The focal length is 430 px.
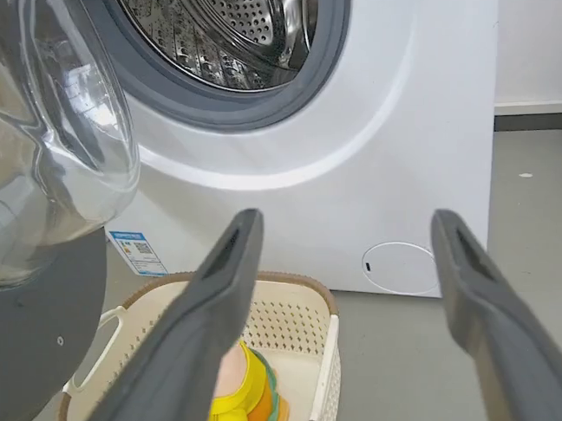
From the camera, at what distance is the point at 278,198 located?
568mm

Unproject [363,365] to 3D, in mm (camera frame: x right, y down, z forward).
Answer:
(115, 214, 589)

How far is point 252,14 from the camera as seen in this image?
812 millimetres

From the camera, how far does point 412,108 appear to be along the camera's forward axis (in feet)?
1.374

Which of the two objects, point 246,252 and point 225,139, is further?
point 225,139

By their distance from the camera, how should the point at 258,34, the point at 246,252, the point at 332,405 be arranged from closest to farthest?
1. the point at 246,252
2. the point at 332,405
3. the point at 258,34

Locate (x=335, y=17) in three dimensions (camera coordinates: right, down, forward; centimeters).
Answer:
(5.2, -18.7, 40.4)

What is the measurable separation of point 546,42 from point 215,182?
0.686 metres

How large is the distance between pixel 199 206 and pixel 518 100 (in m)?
0.698

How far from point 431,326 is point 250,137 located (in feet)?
1.216

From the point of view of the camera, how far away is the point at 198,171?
601mm

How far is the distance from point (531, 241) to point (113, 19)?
697 millimetres

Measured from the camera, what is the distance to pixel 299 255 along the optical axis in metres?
0.632

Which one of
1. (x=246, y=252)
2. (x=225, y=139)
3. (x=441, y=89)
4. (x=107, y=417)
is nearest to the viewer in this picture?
(x=107, y=417)

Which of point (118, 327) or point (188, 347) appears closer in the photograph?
point (188, 347)

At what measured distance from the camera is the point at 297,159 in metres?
0.532

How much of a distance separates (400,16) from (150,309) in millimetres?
481

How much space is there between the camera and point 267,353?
0.634m

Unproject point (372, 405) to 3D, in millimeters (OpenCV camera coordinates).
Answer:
(118, 251, 545)

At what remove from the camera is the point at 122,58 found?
0.539m

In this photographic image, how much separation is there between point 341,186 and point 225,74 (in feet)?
1.301

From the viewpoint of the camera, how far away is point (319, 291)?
20.22 inches

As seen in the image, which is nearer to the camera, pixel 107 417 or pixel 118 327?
pixel 107 417
